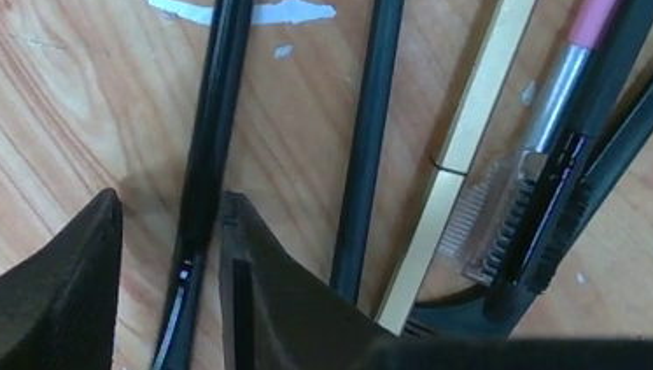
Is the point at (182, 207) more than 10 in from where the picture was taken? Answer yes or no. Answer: no
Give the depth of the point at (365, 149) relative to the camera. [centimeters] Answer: The camera is 14.5 cm from the point at (365, 149).
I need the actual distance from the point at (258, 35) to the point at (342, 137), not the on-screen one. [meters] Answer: My estimate is 0.026 m.
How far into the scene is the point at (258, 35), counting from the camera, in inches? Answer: It's 5.4 in away.
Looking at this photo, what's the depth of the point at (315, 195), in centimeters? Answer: The depth is 15.2 cm.
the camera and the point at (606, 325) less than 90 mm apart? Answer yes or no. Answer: no
